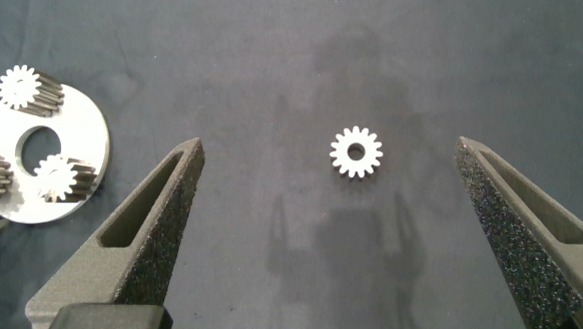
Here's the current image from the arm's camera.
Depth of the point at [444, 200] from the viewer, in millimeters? 275 mm
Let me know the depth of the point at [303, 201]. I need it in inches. 11.4 in
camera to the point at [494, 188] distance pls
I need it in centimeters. 9.7 cm
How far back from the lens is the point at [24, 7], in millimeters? 357 mm
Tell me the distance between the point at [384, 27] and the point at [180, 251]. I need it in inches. 11.0 in
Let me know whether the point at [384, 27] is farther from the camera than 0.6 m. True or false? False
